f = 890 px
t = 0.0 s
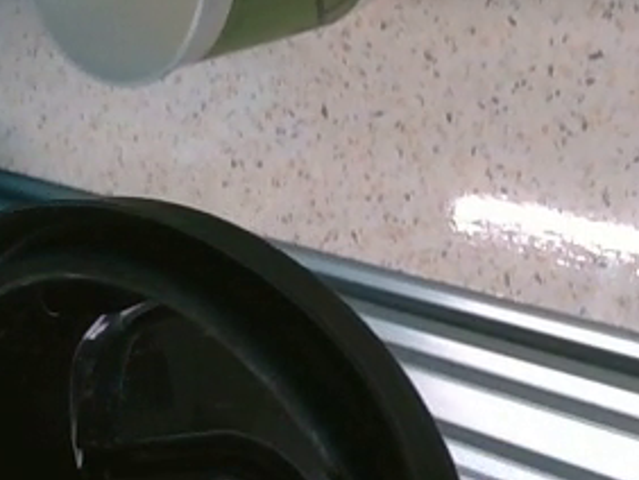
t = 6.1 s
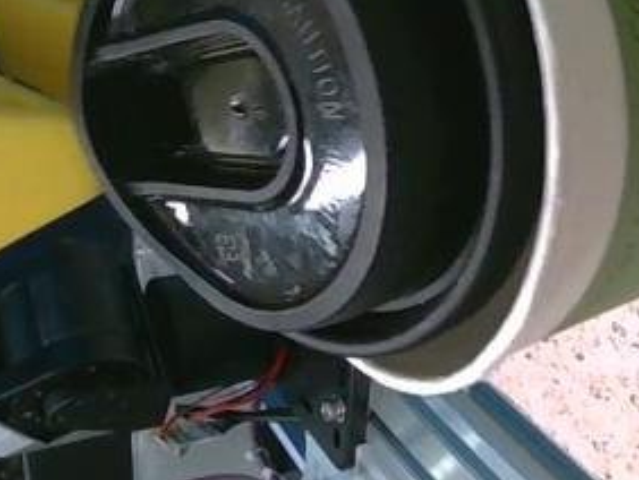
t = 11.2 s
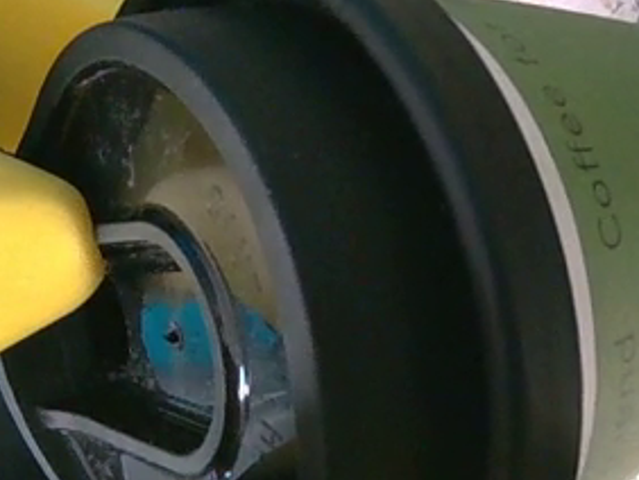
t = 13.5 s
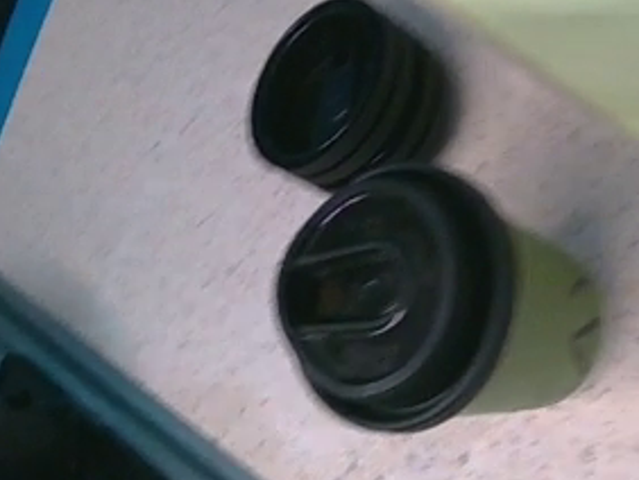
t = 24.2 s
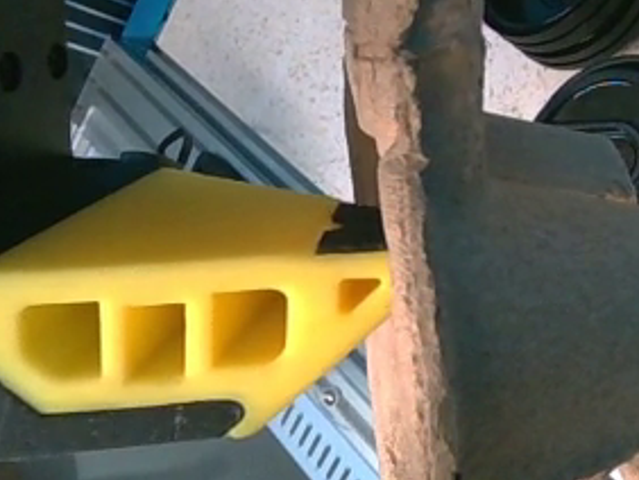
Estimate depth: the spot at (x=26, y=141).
About 15.6cm
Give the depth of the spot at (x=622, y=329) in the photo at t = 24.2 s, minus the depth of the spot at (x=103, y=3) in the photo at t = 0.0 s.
-19.4cm
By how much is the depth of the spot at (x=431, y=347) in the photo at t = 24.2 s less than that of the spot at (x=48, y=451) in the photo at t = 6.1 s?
80.1cm
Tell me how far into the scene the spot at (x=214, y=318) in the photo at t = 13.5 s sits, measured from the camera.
About 51.5cm
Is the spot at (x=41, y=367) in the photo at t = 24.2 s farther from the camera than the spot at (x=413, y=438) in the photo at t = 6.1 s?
Nope
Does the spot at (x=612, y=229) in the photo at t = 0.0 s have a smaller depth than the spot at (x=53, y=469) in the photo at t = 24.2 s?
Yep
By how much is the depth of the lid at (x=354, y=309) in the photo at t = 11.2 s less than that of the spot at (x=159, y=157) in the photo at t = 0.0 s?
38.0cm
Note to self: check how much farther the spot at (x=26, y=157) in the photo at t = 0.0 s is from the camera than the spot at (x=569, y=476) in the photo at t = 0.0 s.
About 18.3cm
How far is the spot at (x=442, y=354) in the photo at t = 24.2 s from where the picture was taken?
About 8.4cm
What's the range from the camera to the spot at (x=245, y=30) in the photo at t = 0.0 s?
About 28.3cm
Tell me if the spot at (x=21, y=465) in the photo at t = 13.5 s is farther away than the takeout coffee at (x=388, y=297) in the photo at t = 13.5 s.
Yep
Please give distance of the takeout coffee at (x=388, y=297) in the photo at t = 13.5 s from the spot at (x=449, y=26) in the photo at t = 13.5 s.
About 21.0cm
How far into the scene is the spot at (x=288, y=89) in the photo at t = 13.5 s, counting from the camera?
About 44.2cm
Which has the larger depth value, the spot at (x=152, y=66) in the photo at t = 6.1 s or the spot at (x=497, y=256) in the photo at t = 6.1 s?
The spot at (x=152, y=66) in the photo at t = 6.1 s
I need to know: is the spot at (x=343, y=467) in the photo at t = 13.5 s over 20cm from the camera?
Yep
